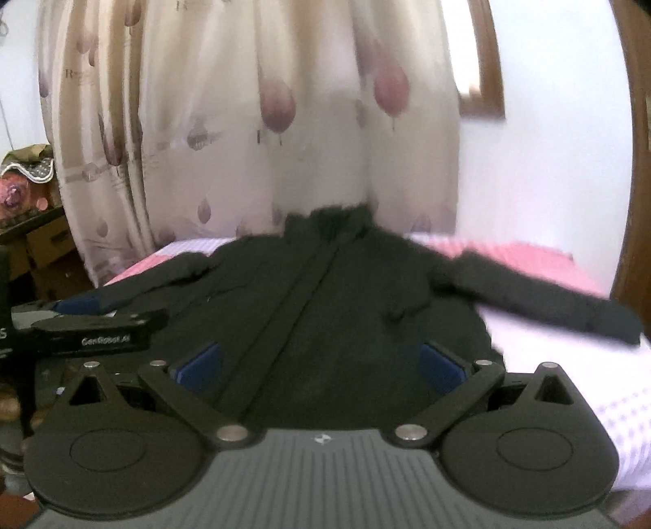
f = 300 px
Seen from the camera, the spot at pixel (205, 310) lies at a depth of 0.47 m.
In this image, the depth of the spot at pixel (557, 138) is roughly 0.52 m.
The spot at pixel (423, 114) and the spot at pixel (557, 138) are 0.36 m apart.
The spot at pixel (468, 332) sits 0.33 m from the camera.
